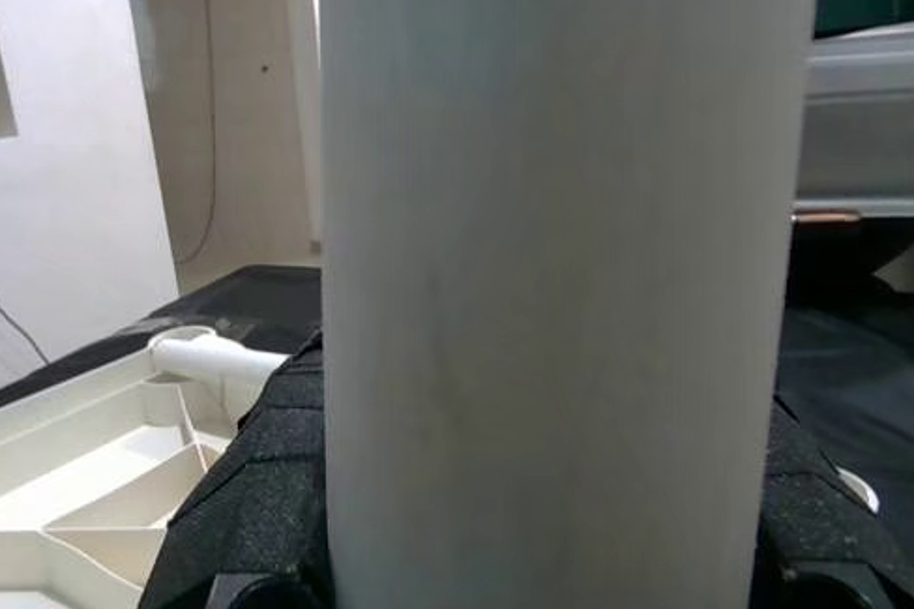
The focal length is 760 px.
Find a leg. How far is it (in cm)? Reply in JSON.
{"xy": [566, 259], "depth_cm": 5.2}
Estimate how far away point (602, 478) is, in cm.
5.3
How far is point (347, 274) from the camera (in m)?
0.058
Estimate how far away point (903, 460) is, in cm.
40.6
